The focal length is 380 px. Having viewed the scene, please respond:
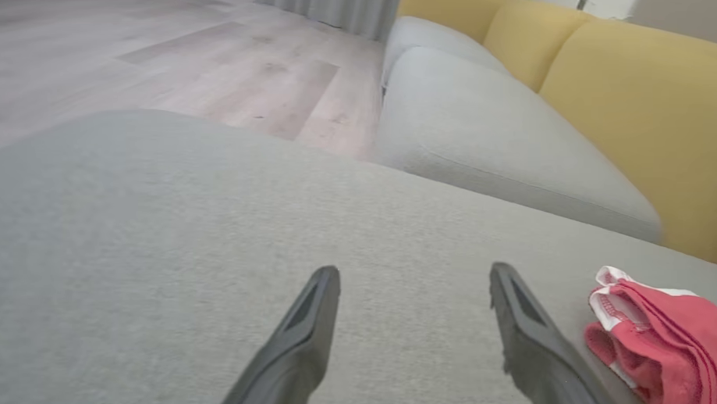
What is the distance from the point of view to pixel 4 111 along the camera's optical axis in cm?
109.4

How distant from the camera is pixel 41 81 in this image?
128.4 cm

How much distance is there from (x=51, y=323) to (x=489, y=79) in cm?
127.9

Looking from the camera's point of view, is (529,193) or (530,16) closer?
(529,193)

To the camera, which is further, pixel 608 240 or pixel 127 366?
pixel 608 240

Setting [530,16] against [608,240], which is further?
[530,16]

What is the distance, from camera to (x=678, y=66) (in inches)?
32.79

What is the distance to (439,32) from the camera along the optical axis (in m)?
2.20

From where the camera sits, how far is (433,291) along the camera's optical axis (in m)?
0.26

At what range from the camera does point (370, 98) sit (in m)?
2.02

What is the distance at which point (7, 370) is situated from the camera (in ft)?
0.57

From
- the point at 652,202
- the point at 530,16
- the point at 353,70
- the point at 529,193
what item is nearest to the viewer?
the point at 529,193

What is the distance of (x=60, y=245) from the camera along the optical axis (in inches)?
9.51

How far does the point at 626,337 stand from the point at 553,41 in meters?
1.70

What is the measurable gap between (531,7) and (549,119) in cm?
133.4

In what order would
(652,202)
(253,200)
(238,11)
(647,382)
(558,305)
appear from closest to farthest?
(647,382)
(558,305)
(253,200)
(652,202)
(238,11)

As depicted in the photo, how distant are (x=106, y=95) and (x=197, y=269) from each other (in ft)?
4.31

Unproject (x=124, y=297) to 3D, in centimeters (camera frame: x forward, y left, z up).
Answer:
(21.7, 12.5, -5.2)

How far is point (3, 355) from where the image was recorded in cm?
17.9

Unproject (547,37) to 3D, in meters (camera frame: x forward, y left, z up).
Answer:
(1.642, -0.826, 0.724)

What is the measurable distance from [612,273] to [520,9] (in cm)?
232.3

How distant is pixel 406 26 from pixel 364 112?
0.77 m

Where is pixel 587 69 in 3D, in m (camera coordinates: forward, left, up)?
(1.238, -0.774, 0.452)
